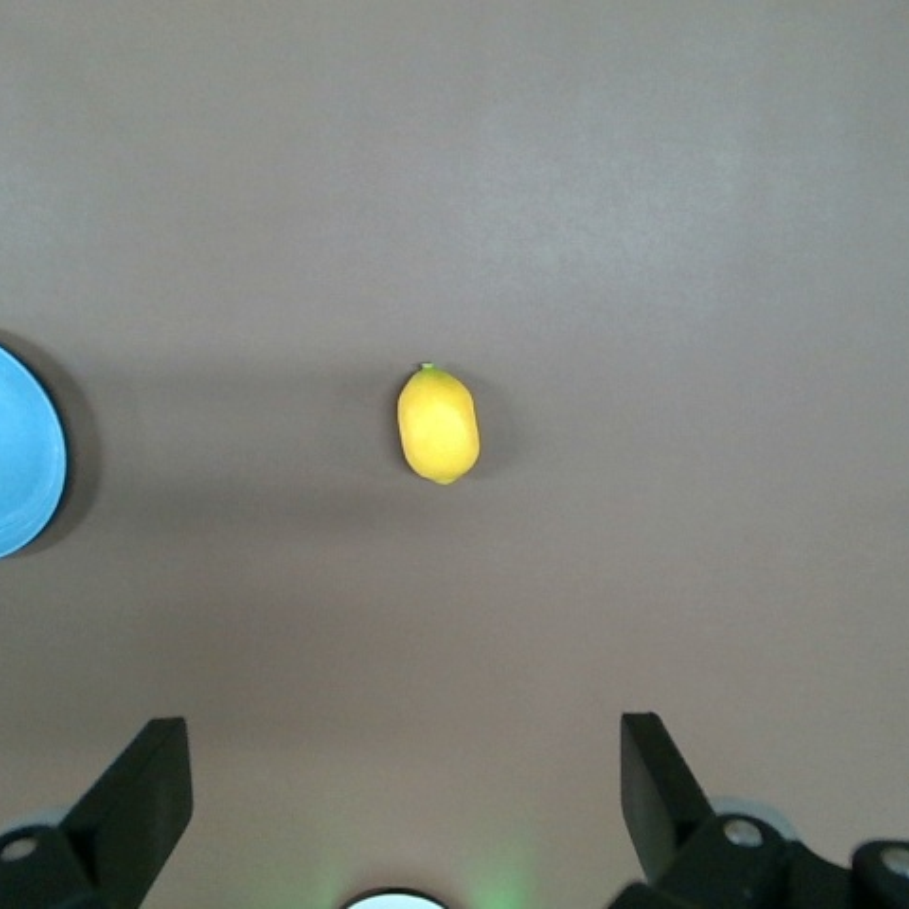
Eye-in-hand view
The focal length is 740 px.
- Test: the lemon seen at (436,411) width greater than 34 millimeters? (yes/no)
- Yes.
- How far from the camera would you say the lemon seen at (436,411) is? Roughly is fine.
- The lemon seen at (436,411) sits about 54 centimeters away.
